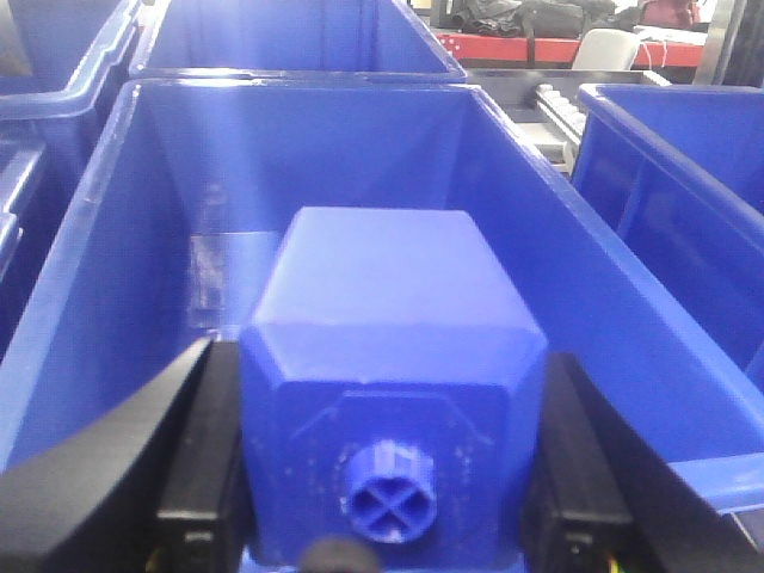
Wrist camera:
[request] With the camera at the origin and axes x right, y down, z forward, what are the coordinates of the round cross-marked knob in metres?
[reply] 0.004, 0.033, 0.080
